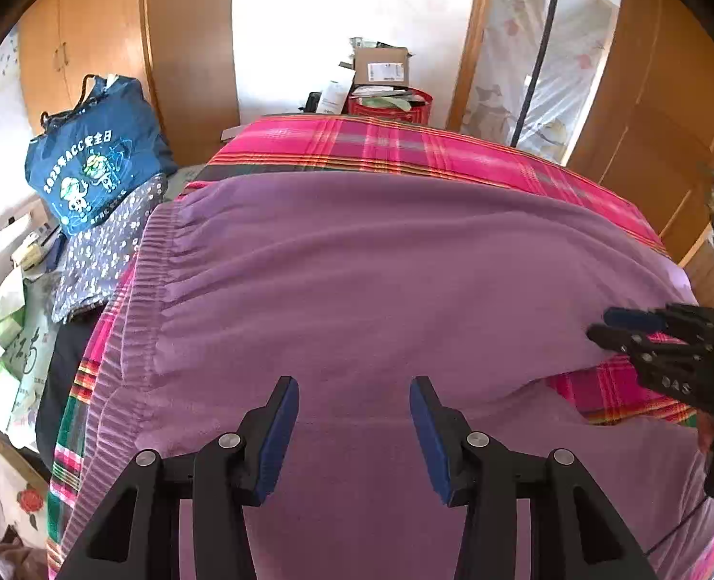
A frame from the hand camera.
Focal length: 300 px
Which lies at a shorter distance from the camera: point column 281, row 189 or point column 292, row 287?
Going with point column 292, row 287.
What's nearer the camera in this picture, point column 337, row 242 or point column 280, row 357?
I'd say point column 280, row 357.
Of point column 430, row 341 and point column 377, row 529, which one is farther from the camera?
point column 430, row 341
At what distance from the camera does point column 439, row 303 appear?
Close to 17.8 cm.
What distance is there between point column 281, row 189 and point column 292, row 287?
Somewhere around 9.1 cm.
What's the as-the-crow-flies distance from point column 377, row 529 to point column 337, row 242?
roughly 17.1 cm
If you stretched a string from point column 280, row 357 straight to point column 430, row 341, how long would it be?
I'd say 8.2 cm.
